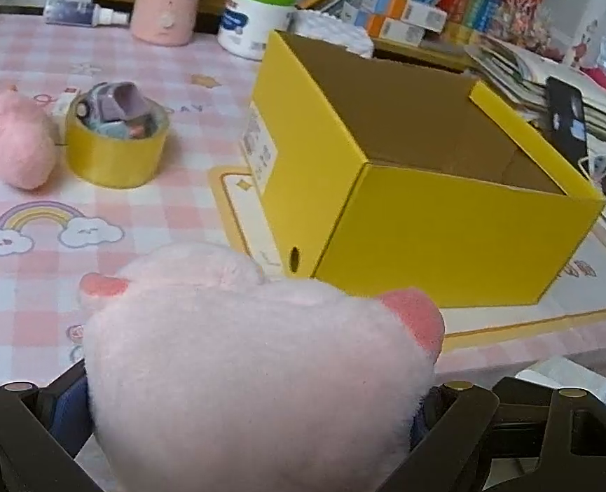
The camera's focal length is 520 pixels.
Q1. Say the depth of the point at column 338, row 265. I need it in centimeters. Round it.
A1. 34 centimeters

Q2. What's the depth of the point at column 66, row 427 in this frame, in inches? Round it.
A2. 4 inches

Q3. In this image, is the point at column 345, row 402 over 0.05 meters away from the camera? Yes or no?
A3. yes

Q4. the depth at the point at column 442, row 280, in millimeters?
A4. 380 millimeters

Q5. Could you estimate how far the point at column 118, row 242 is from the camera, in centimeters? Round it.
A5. 35 centimeters

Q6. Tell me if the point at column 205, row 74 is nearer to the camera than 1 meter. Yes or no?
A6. yes

